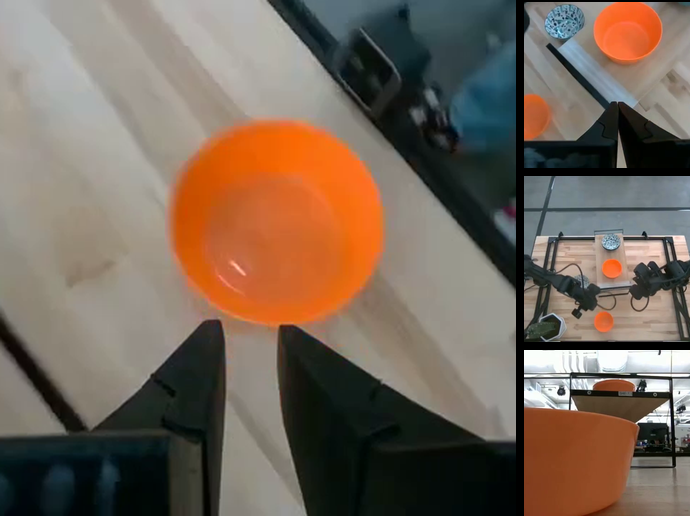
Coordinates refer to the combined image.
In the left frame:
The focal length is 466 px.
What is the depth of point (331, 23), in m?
0.358
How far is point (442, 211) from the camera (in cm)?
32.2
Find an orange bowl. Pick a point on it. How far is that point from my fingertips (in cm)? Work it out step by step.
Where the fingertips would meet: pixel (257, 343), depth ≈ 11.0 cm
Orange bowl: pixel (277, 220), depth ≈ 31.6 cm
Forward = object depth − fingertip depth = 31.6 − 11.0 = 20.6 cm
Right of the fingertips ≈ 3.2 cm
Down from the fingertips ≈ -4.8 cm
Distance = √(forward² + right² + down²) = √(20.6² + 3.2² + (-4.8)²) = 21.4 cm
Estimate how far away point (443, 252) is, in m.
0.315
